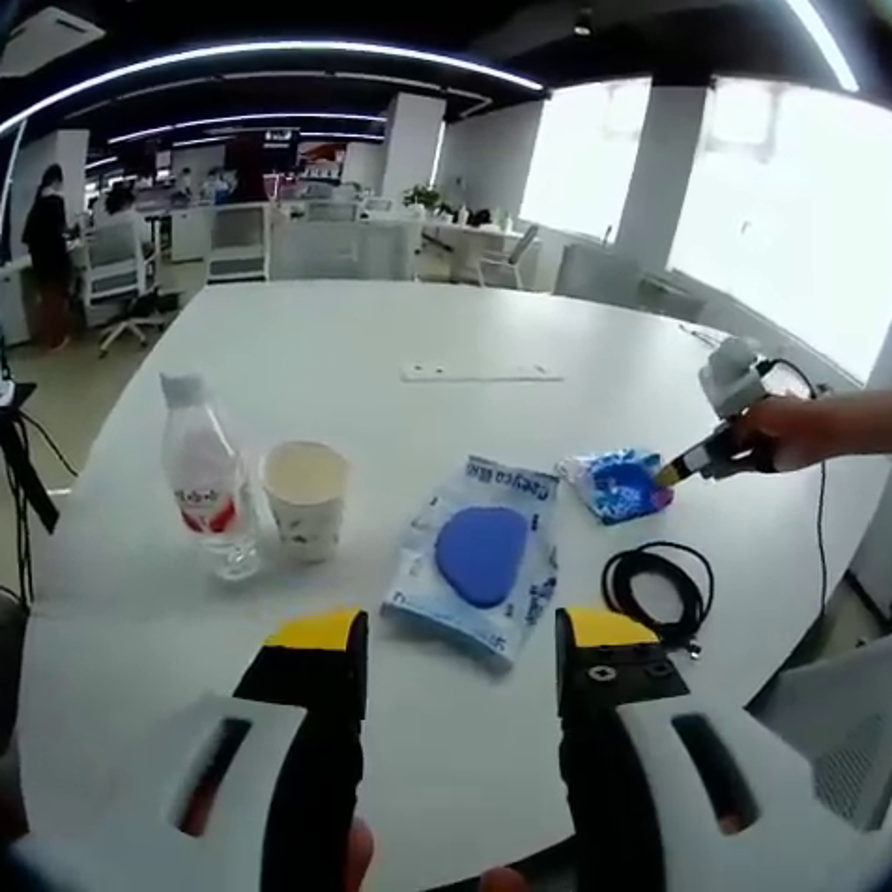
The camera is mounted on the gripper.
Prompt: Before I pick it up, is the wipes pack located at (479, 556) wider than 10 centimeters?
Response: yes

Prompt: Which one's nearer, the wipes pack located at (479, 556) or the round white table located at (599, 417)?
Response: the wipes pack

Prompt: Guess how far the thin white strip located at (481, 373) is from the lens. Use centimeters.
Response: 65.5 centimeters

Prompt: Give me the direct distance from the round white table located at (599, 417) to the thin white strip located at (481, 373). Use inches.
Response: 8.2 inches

